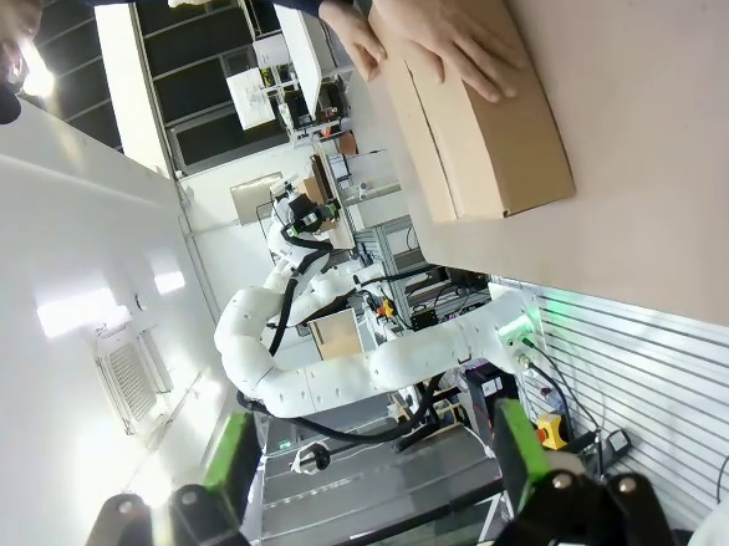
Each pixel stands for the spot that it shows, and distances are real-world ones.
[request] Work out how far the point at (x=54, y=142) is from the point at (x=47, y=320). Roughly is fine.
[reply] Roughly 1334 mm
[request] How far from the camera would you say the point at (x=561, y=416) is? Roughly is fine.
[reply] Roughly 933 mm
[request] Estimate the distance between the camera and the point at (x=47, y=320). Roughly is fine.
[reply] Roughly 1961 mm
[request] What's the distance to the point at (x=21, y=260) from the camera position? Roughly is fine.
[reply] Roughly 1854 mm
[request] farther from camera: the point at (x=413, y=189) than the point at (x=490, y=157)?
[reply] Yes
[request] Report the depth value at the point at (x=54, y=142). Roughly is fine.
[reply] Roughly 2472 mm
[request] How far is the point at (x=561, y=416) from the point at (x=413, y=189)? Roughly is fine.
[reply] Roughly 646 mm
